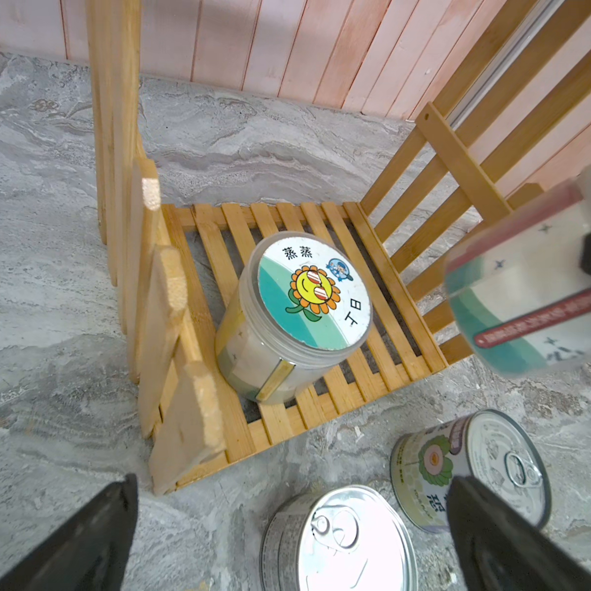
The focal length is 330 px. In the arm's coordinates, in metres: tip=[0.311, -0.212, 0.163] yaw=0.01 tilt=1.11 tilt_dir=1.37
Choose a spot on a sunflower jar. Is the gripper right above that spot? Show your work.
Sunflower jar: pixel (298, 314)
Where the gripper would land: (201, 518)
Offset right in the image ≈ 0.021 m
Offset up in the image ≈ 0.085 m
Image right, in the arm's axes = (cos(yaw), sin(yaw)) = (cos(0.01), sin(0.01)) = (1.000, 0.010)
Image up, in the arm's axes = (-sin(yaw), cos(yaw)) = (-0.010, 1.000)
Move = offset right × image right + offset up × image up = 0.021 × (1.000, 0.010) + 0.085 × (-0.010, 1.000) = (0.020, 0.085) m
Target = tip + move = (0.311, -0.212) + (0.020, 0.085) = (0.331, -0.127) m
Length of the move = √(0.020² + 0.085²) = 0.087 m
Lined up (within 0.02 m)? 0.087 ≥ 0.02, so no
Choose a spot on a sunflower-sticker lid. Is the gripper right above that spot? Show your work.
Sunflower-sticker lid: pixel (311, 288)
Where the gripper would land: (201, 518)
Offset right in the image ≈ 0.030 m
Offset up in the image ≈ 0.104 m
Image right, in the arm's axes = (cos(yaw), sin(yaw)) = (cos(0.01), sin(0.01)) = (1.000, 0.010)
Image up, in the arm's axes = (-sin(yaw), cos(yaw)) = (-0.010, 1.000)
Move = offset right × image right + offset up × image up = 0.030 × (1.000, 0.010) + 0.104 × (-0.010, 1.000) = (0.029, 0.104) m
Target = tip + move = (0.311, -0.212) + (0.029, 0.104) = (0.340, -0.108) m
Length of the move = √(0.029² + 0.104²) = 0.108 m
Lined up (within 0.02 m)? 0.108 ≥ 0.02, so no
